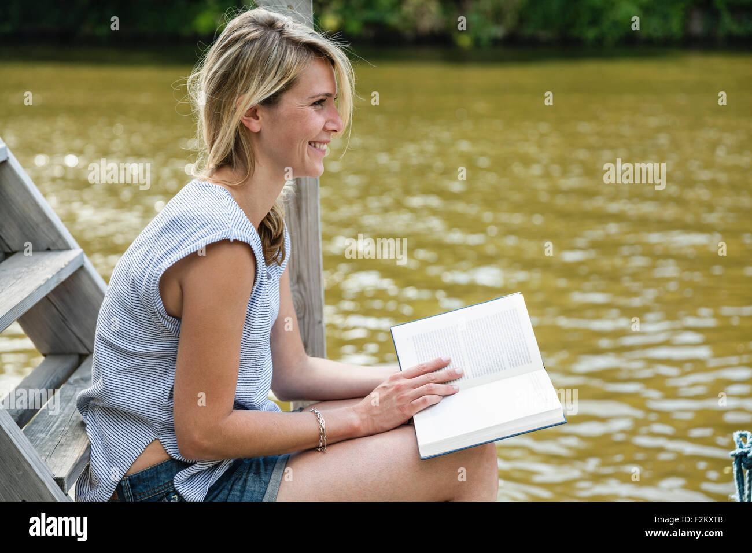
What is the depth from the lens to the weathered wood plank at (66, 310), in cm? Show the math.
Edges: (35, 346), (103, 291)
Actual span across the line of sight ≈ 28.0 cm
Span in the image = sqrt((103 - 35)^2 + (346 - 291)^2) = 87 px
Focal length ≈ 820 px
Depth = focal length * actual span / span in the image = 820 * 28.0 / 87 = 263.9 cm
